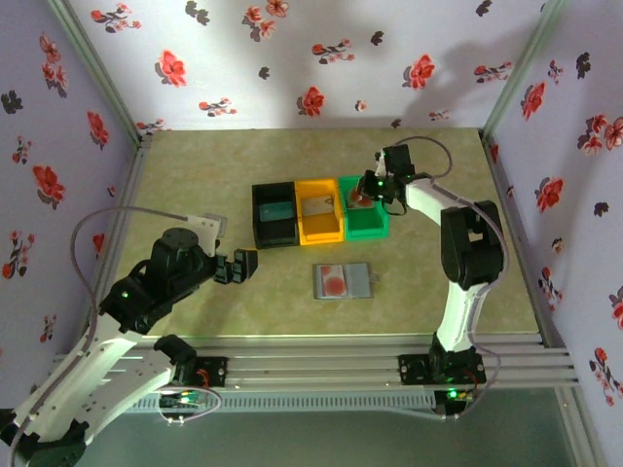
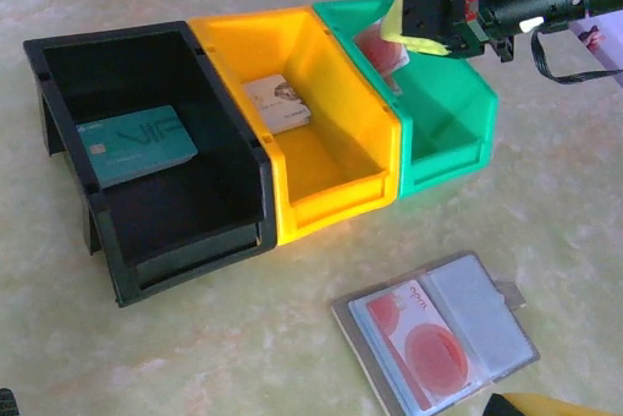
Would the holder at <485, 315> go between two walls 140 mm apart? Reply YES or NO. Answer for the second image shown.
YES
